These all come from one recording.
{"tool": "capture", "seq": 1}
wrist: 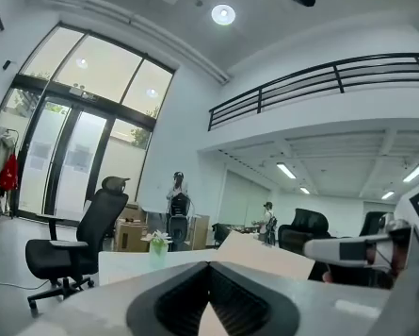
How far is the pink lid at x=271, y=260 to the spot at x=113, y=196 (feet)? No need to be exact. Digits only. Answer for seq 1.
4
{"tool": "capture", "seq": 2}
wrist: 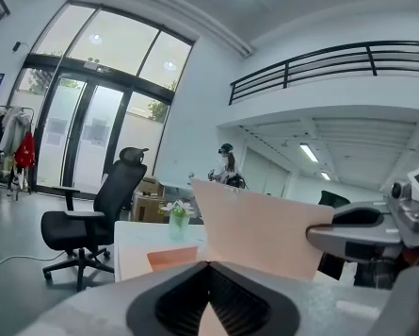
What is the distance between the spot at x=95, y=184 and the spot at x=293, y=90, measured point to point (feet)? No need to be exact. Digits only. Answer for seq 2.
13
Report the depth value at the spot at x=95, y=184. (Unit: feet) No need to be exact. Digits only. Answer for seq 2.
8
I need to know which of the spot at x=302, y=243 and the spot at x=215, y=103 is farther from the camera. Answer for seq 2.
spot at x=215, y=103
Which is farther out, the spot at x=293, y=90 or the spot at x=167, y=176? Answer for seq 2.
spot at x=167, y=176
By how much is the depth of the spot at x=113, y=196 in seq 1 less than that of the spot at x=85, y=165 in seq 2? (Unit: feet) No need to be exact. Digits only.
4
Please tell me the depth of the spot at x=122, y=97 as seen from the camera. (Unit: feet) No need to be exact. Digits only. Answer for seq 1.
9
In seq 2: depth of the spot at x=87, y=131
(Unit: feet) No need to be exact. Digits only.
7
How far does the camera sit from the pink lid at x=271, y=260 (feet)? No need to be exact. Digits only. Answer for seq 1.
1
